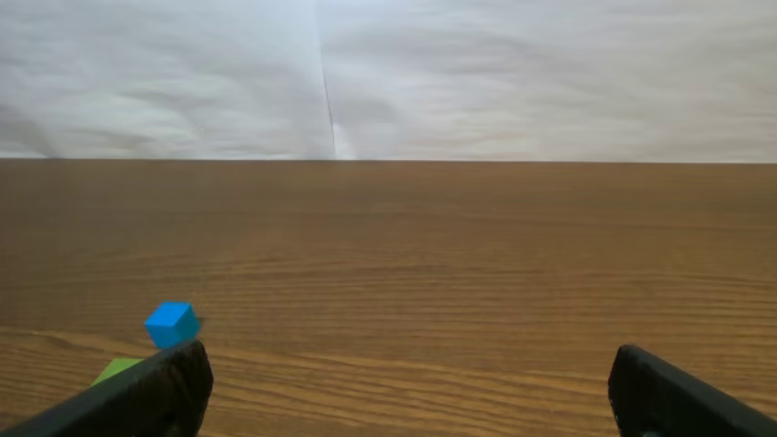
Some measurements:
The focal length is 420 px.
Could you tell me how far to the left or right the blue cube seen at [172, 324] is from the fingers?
That's 19 centimeters left.
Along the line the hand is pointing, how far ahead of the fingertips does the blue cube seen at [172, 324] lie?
Estimated 18 centimeters.
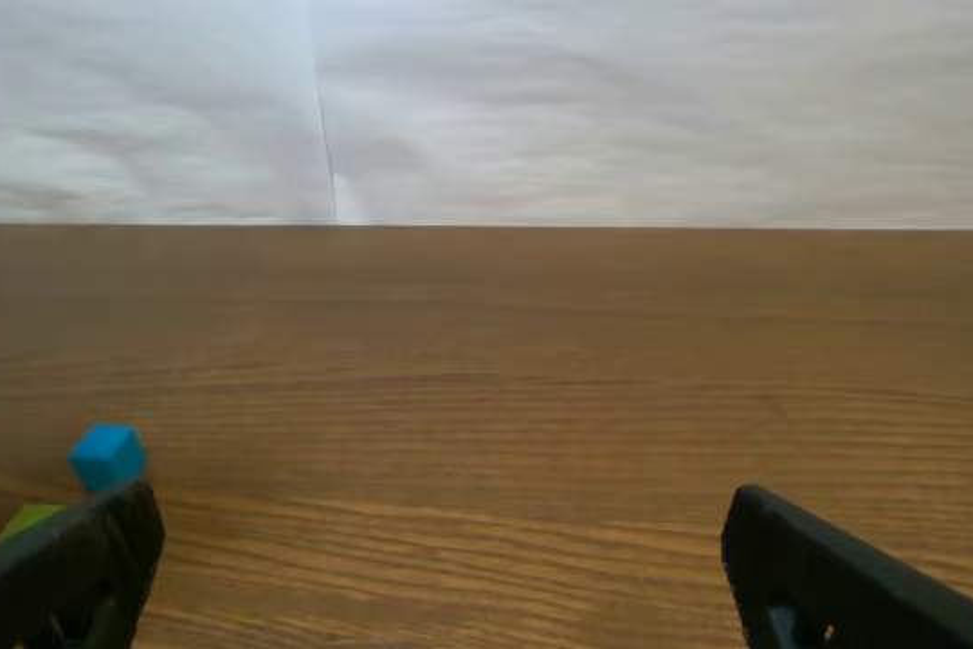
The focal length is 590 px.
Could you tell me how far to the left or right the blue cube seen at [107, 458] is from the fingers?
That's 19 centimeters left.
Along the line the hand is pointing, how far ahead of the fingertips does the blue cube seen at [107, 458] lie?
Estimated 18 centimeters.
